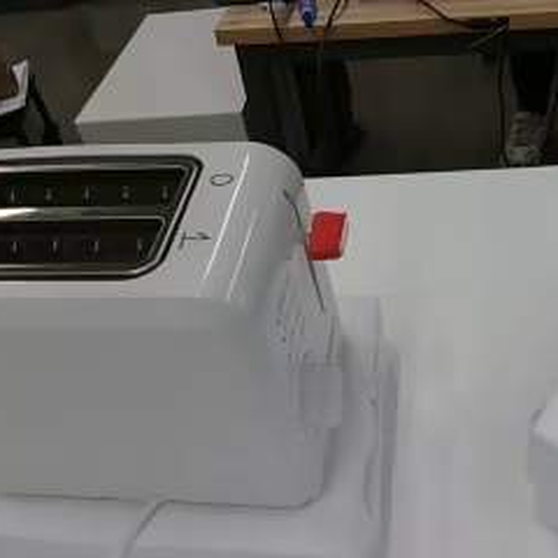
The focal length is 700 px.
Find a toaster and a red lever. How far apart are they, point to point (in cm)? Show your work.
Toaster: at (145, 331), depth ≈ 34.6 cm
Red lever: at (328, 226), depth ≈ 42.5 cm
Offset across the image ≈ 10.7 cm
Depth offset = 42.5 - 34.6 = 7.9 cm
Distance = √(offset across the image² + depth offset²) = √(10.7² + 7.9²) = 13.3 cm
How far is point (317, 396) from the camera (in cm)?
41.6
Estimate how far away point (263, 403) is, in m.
0.375
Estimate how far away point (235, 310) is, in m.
0.339
